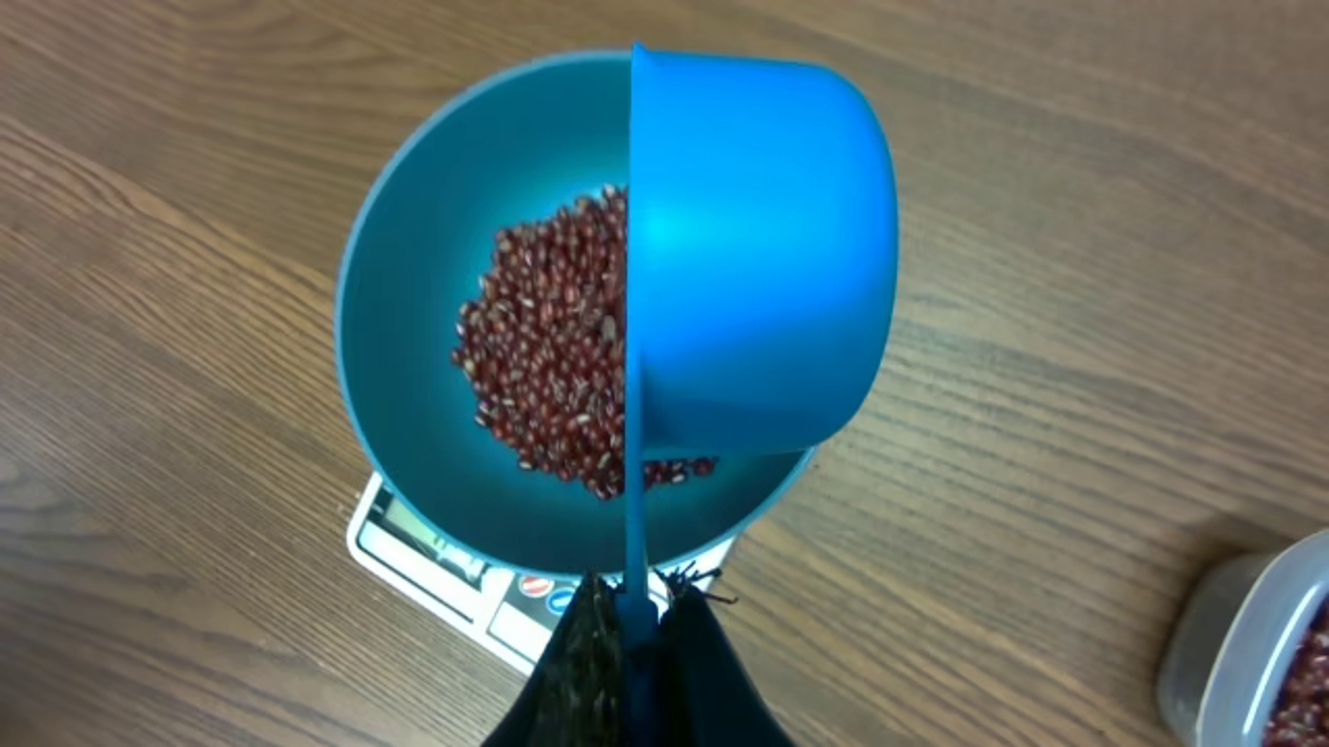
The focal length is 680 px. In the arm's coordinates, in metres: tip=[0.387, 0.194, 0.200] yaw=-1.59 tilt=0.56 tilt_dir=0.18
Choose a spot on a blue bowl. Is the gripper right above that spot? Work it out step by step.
Blue bowl: at (520, 148)
Going straight down, the gripper lands at: (704, 530)
Gap right in the image ≈ -0.072 m
Gap up in the image ≈ 0.137 m
Image right, in the arm's axes = (cos(yaw), sin(yaw)) = (cos(-1.59), sin(-1.59)) = (-0.019, -1.000)
Image up, in the arm's axes = (-sin(yaw), cos(yaw)) = (1.000, -0.019)
Move = gap right * image right + gap up * image up = -0.072 * (-0.019, -1.000) + 0.137 * (1.000, -0.019) = (0.138, 0.069) m
Goal = tip + move = (0.387, 0.194) + (0.138, 0.069) = (0.525, 0.263) m
Distance to move = sqrt(0.138^2 + 0.069^2) = 0.154 m
Lined up (within 0.02 m)? 0.154 >= 0.02, so no
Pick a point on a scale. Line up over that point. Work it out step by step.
Scale: at (501, 604)
Going straight down, the gripper lands at: (704, 530)
Gap right in the image ≈ -0.093 m
Gap up in the image ≈ -0.044 m
Image right, in the arm's axes = (cos(yaw), sin(yaw)) = (cos(-1.59), sin(-1.59)) = (-0.019, -1.000)
Image up, in the arm's axes = (-sin(yaw), cos(yaw)) = (1.000, -0.019)
Move = gap right * image right + gap up * image up = -0.093 * (-0.019, -1.000) + (-0.044) * (1.000, -0.019) = (-0.042, 0.094) m
Goal = tip + move = (0.387, 0.194) + (-0.042, 0.094) = (0.345, 0.288) m
Distance to move = sqrt((-0.042)^2 + 0.094^2) = 0.103 m
Already lined up (within 0.02 m)? 0.103 >= 0.02, so no
